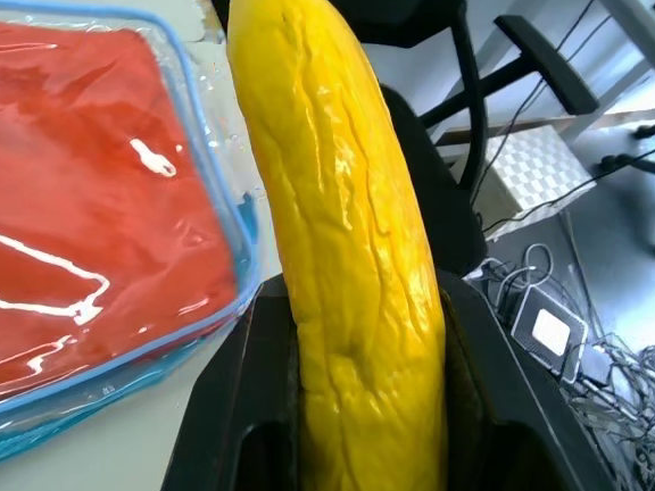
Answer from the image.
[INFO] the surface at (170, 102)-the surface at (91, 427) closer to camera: the surface at (91, 427)
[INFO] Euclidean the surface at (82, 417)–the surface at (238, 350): 18.7 centimetres
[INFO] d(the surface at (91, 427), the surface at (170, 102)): 19.9 centimetres
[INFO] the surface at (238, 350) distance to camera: 6.2 centimetres
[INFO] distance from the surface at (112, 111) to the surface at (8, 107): 5.4 centimetres
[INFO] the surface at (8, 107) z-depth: 24.6 centimetres
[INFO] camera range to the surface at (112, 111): 27.0 centimetres
